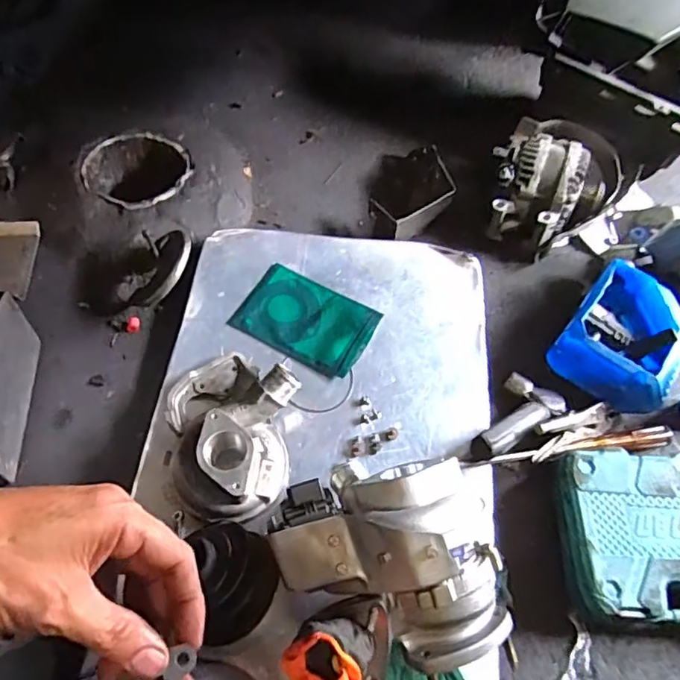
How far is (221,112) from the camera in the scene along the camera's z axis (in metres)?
1.12

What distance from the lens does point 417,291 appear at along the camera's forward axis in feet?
2.85

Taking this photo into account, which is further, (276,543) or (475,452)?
(475,452)

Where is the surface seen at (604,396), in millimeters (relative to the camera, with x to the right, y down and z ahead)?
(360, 77, 799)

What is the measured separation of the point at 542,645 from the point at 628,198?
2.466 ft

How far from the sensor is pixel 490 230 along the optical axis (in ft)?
3.22

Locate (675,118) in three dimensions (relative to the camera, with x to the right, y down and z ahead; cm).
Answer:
(52.1, -34.3, 91.0)

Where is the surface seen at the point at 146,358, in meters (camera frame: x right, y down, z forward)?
(-0.270, 0.026, 0.820)

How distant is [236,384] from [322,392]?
113 mm

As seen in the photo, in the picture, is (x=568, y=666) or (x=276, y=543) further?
(x=568, y=666)

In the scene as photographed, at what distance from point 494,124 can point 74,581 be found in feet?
3.24

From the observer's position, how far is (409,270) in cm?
88.2

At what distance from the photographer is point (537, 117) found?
99.8cm

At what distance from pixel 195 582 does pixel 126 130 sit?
34.62 inches

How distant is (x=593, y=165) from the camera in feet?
3.16

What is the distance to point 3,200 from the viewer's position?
3.061ft

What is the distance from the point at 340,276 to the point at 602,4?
59.7cm

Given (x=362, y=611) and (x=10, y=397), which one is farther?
(x=10, y=397)

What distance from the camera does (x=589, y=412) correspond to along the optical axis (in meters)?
0.77

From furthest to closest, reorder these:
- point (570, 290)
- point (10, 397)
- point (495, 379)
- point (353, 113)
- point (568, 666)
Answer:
point (353, 113) → point (570, 290) → point (495, 379) → point (10, 397) → point (568, 666)

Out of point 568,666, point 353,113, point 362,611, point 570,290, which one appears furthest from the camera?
point 353,113

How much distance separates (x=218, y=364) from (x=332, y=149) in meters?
0.53

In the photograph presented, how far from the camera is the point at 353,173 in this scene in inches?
41.92
